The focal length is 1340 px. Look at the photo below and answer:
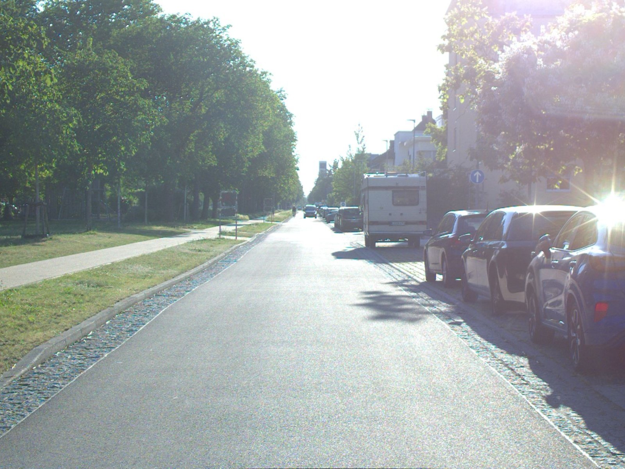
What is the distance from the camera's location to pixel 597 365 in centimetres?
1180

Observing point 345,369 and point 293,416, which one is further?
point 345,369

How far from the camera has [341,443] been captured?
8.64 meters

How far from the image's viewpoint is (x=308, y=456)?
808cm

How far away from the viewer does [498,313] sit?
18.5 metres

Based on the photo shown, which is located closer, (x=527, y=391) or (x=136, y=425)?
(x=136, y=425)

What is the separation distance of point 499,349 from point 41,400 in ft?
18.3

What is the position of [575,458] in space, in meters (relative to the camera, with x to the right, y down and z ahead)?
(1.64, 1.39, 8.35)

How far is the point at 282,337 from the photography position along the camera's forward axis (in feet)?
49.5

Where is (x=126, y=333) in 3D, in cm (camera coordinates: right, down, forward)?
(-221, 117, 1596)

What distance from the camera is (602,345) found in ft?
37.9

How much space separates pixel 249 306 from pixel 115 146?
107 feet

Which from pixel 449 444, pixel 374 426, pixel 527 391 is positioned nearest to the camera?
pixel 449 444

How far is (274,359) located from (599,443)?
4.55 meters

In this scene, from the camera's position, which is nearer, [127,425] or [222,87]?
[127,425]

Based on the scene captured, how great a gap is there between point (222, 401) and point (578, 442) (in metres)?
2.81

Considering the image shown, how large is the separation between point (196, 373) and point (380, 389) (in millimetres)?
1888

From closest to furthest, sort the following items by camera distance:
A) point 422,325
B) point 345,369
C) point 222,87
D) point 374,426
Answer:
point 374,426 → point 345,369 → point 422,325 → point 222,87

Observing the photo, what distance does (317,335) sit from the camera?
50.0ft

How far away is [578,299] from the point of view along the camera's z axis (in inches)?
480

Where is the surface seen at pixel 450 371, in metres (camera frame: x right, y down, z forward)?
(1.28, 1.26, 12.32)

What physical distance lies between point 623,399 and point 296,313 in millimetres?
7650

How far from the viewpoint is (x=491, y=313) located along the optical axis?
18.6m
